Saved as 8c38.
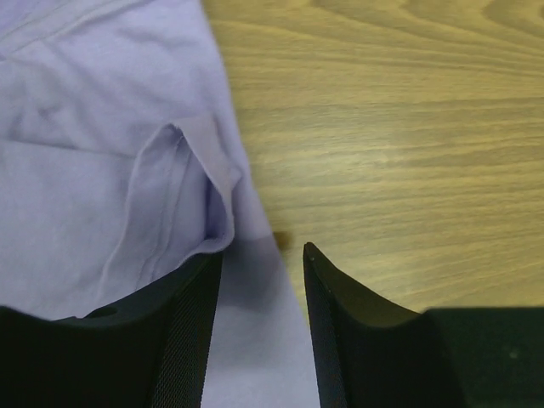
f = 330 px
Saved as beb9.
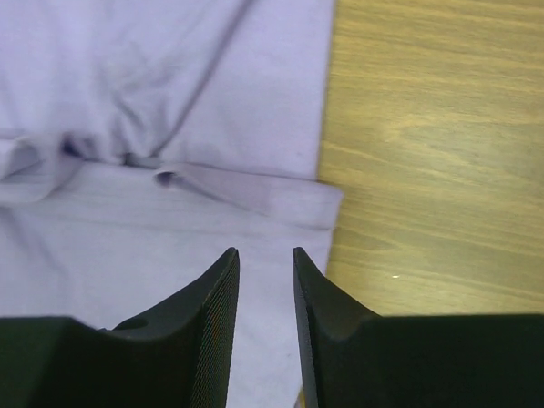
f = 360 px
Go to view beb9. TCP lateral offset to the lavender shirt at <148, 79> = 7.5 centimeters to the left
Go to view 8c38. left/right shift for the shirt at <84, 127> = 6.8 centimeters to the left
